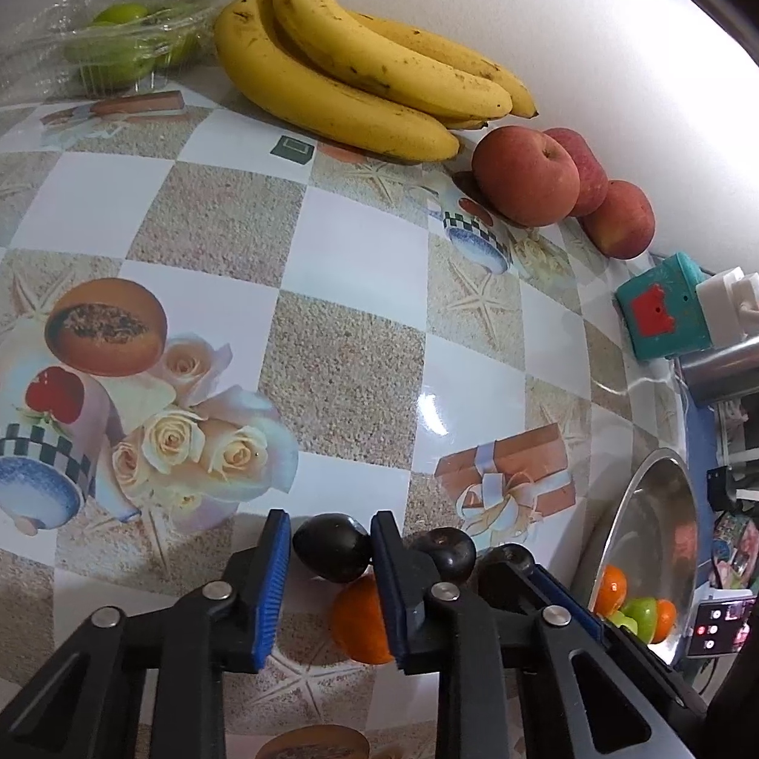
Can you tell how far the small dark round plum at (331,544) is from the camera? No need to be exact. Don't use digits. Four inches
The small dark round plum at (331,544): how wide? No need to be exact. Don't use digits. One inch
